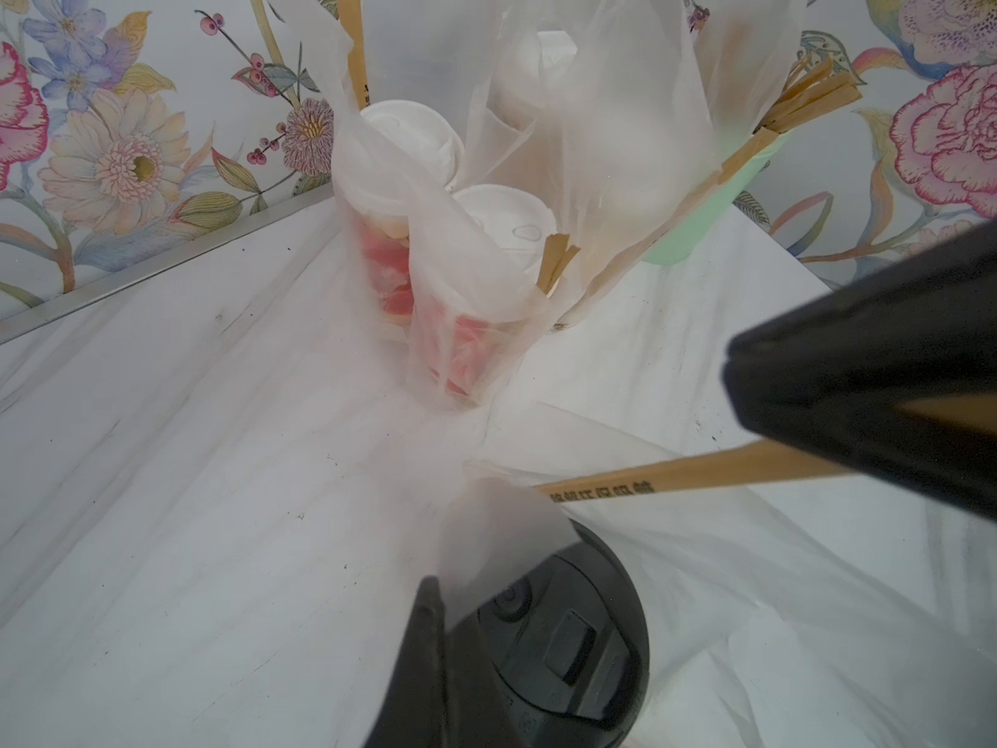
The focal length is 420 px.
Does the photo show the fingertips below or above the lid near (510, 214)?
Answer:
Below
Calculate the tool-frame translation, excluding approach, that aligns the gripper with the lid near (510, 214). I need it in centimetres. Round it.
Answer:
4 cm to the right, 5 cm up
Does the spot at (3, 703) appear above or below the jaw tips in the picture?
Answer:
Below
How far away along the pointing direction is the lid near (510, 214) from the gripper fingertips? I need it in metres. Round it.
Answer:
Around 0.19 m
